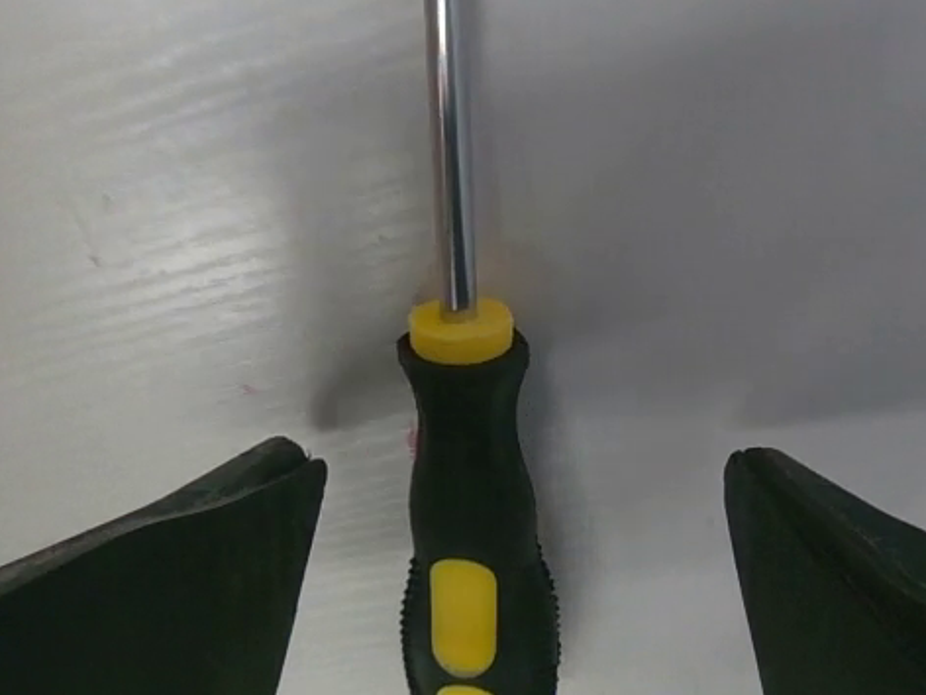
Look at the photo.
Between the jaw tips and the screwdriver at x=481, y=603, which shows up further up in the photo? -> the jaw tips
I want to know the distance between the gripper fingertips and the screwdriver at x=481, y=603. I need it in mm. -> 29
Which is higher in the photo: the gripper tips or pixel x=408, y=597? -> the gripper tips
